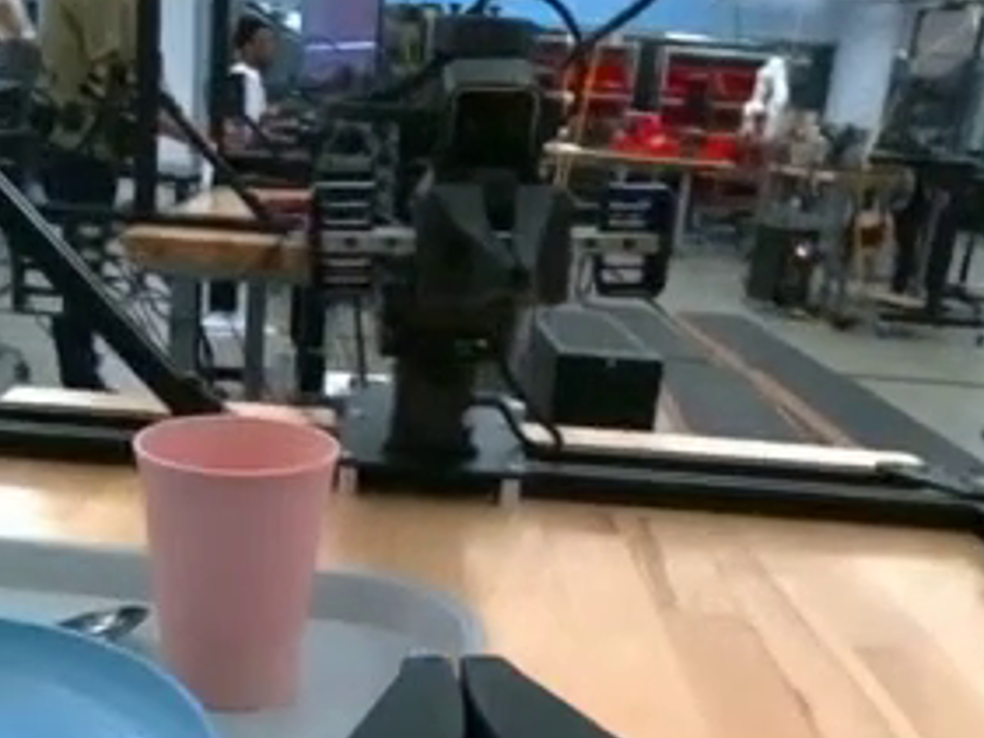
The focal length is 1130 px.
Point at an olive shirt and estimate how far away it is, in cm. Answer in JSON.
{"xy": [85, 29], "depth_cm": 217.7}
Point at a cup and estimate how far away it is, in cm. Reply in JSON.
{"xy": [257, 557], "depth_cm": 44.1}
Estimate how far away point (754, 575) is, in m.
0.660
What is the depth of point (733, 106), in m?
5.277
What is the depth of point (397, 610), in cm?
55.2
